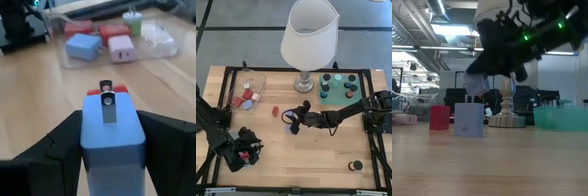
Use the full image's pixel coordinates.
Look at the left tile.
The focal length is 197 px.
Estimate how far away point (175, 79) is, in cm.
31.0
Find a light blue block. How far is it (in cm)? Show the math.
Location: (112, 141)
Endpoints: (80, 138), (145, 138)
Apparent span = 145 - 80 = 65 px
Actual span ≈ 2.7 cm
Depth = focal length × actual span / apparent span = 197 × 2.7 / 65 = 8.2 cm
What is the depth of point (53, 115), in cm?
27.8
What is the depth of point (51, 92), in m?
0.316
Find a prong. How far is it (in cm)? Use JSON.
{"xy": [107, 108], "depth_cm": 9.5}
